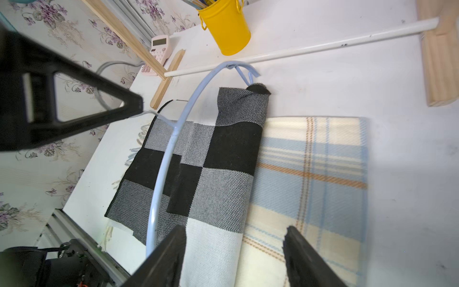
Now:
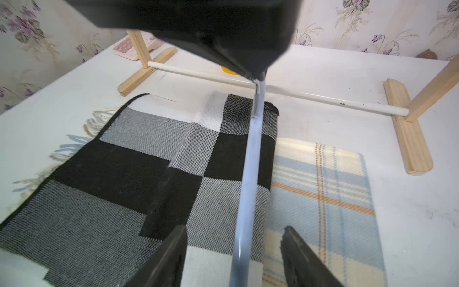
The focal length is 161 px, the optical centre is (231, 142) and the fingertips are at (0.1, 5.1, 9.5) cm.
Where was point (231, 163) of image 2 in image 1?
[221, 153]
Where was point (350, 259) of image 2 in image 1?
[326, 231]
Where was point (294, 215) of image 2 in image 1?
[277, 193]
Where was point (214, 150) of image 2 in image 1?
[211, 143]
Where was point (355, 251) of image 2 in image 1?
[333, 224]
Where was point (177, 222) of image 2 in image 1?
[186, 202]
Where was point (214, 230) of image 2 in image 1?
[206, 208]
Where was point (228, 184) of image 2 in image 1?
[217, 172]
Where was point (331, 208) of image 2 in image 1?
[315, 184]
